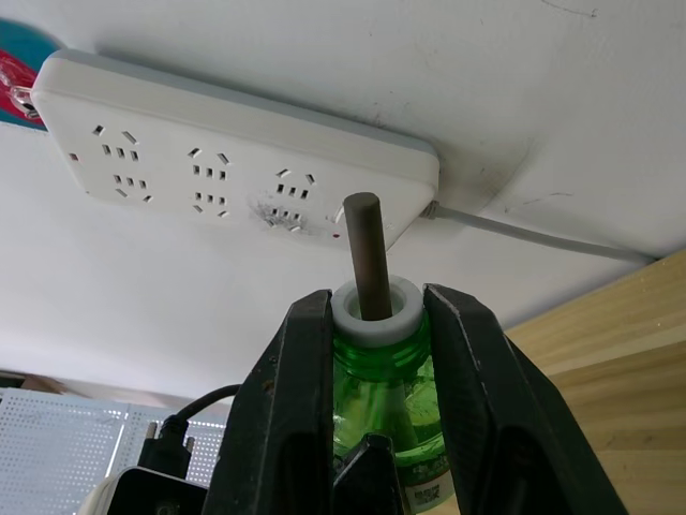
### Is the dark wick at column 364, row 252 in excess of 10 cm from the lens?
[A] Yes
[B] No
[B] No

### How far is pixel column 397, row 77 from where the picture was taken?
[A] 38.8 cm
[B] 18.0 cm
[B] 18.0 cm

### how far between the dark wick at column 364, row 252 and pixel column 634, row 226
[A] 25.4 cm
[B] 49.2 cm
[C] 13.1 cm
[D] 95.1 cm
[A] 25.4 cm

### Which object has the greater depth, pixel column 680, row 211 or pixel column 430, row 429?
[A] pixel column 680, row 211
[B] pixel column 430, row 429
[A] pixel column 680, row 211

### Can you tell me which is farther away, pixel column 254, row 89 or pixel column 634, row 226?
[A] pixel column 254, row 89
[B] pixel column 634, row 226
[B] pixel column 634, row 226

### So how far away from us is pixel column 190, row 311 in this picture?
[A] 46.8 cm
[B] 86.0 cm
[A] 46.8 cm

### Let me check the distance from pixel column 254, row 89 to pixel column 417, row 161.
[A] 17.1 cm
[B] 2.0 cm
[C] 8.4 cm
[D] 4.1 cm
[C] 8.4 cm

